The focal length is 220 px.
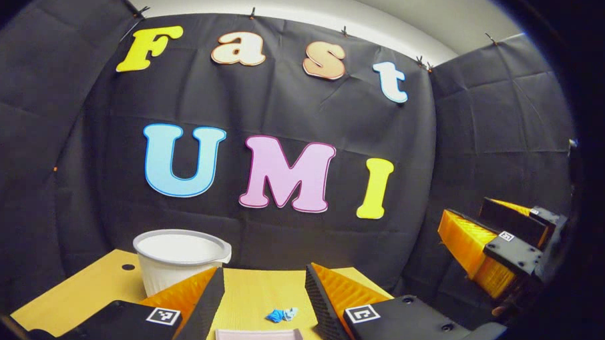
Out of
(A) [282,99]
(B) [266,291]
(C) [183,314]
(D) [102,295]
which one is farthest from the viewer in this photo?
(A) [282,99]

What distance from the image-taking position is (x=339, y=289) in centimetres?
10.1

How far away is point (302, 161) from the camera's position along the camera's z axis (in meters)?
0.879

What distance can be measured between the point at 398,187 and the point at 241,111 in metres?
0.872

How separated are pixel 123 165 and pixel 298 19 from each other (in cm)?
133.7

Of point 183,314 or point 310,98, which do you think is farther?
point 310,98

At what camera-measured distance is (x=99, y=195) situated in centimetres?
58.3

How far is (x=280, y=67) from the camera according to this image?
2.965 ft

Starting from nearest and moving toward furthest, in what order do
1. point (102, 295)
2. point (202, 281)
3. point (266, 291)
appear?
point (202, 281) → point (102, 295) → point (266, 291)

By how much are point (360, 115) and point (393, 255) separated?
862mm

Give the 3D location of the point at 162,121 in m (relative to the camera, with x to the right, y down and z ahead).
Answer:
(-0.554, -0.237, 0.710)

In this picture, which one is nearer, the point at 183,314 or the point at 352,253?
the point at 183,314

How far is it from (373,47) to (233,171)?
1.244 metres

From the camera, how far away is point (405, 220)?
3.466ft

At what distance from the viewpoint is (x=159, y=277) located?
316mm

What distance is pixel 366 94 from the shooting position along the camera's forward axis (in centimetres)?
103.3

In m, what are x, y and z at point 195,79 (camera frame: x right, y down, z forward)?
(-0.441, -0.457, 0.764)

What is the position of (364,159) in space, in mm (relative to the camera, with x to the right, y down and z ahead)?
(297, -56, 982)

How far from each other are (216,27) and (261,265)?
4.435 feet

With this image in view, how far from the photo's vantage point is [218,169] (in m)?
0.791

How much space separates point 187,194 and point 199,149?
0.208 metres

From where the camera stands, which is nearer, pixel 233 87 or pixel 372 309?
pixel 372 309

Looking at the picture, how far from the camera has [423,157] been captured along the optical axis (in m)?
1.094
